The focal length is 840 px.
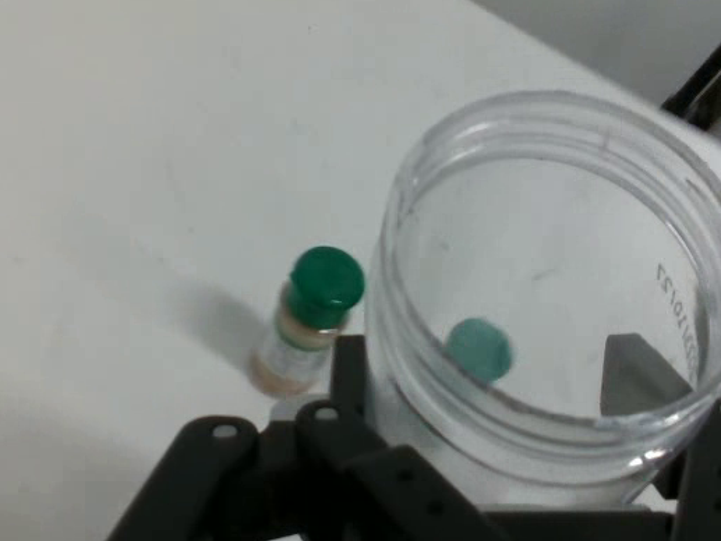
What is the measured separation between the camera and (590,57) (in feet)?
3.589

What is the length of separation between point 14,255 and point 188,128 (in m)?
0.148

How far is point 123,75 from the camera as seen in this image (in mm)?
566

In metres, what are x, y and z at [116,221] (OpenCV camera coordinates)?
(-0.145, -0.029, 0.502)

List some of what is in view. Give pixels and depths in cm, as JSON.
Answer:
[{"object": "jar", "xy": [311, 318], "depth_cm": 40.7}]

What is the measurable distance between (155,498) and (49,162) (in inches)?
16.91

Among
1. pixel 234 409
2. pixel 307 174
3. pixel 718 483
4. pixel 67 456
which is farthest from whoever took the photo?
pixel 307 174

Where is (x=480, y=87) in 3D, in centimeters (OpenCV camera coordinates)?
(9.7, -14.9, 69.0)

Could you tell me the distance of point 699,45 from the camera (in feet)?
3.470

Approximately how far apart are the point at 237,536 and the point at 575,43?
104.0 cm

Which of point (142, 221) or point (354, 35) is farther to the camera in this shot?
point (354, 35)

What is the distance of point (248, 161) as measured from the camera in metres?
0.563

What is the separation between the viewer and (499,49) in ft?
2.385

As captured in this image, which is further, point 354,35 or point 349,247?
point 354,35

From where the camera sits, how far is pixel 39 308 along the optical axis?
0.454 m

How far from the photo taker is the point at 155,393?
0.449 meters

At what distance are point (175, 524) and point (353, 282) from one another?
29.4 cm

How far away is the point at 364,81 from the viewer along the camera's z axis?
64.6 centimetres
